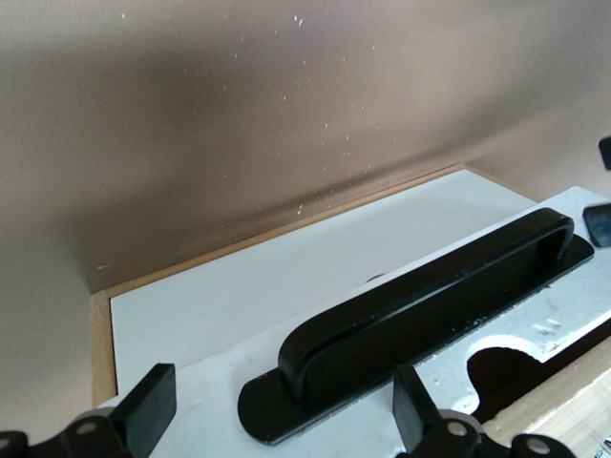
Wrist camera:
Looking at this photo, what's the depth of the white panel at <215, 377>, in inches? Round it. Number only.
6
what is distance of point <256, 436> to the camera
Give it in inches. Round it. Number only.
6
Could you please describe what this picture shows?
The picture shows a black handle on a white board, with a wood-edged white surface behind it, a brownish speckled background, and black gripper parts at the edges.
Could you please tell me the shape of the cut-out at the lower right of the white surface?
The cut-out has a rounded, curved edge.
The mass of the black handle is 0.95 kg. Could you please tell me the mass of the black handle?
The mass of the black handle is 0.95 kg.
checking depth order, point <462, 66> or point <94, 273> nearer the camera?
point <94, 273>
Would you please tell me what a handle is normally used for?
A handle is normally used for gripping something so it can be pulled, lifted or moved.
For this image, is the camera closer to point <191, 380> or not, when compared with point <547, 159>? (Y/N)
Y.
